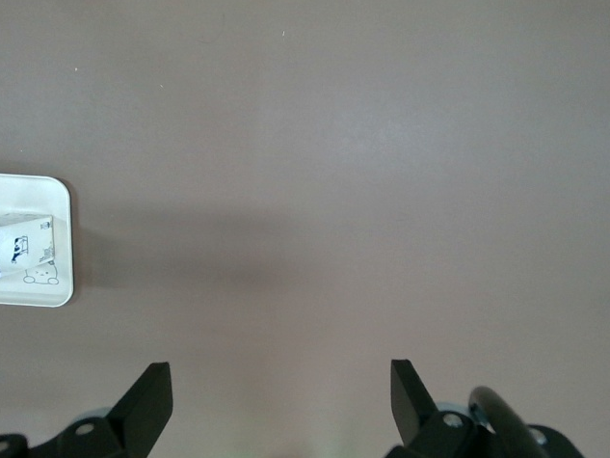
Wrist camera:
At which pixel can you see the tray, and how far away, in cm?

64,287, 63 centimeters

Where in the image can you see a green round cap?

No green round cap in this image

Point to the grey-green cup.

Not visible

How far does the camera sit from point 444,440 (cm)? A rough figure will do. Digits only.

10

